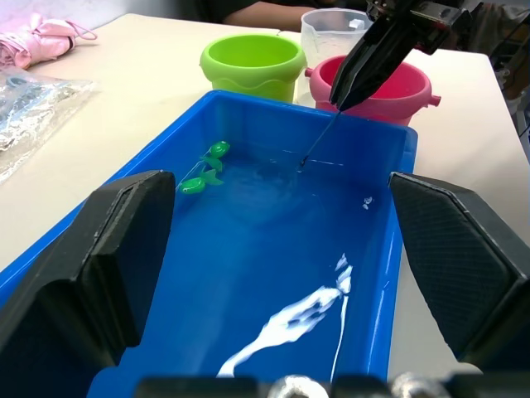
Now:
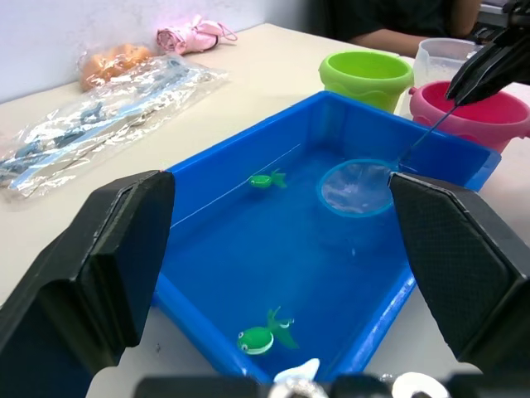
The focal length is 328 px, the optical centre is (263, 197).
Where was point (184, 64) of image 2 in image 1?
[31, 80]
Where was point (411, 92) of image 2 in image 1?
[307, 74]
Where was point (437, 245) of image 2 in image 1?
on the gripper
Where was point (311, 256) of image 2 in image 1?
[248, 301]
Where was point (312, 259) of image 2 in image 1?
[250, 305]
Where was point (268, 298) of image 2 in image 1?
hidden
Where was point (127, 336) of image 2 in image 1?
on the gripper
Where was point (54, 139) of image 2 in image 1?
out of view
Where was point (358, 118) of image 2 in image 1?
[258, 116]
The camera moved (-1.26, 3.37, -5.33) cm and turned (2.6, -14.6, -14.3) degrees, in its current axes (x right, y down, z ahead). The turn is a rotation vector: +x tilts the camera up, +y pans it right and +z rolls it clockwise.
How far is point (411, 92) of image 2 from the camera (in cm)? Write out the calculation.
In image 1: (307, 74)
Lens distortion: small
Without the rotation = (307, 74) rotated by (-2.6, 14.6, 14.3) degrees = (425, 108)
Disparity in y = 108 - 92 = 16 px
Pixels from centre = 108 - 197 = -89 px
Depth = (focal length · move down - pixels from centre · move ahead) / disparity = (328 · 3.37 - (-89) · (-5.33)) / 16 = (1105.36 - 474.37) / 16 = 630.99 / 16 = 39.4 cm
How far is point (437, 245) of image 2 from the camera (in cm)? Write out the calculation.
In image 1: it moves with the camera, so can't triangulate
Depth ≈ 7.4 cm
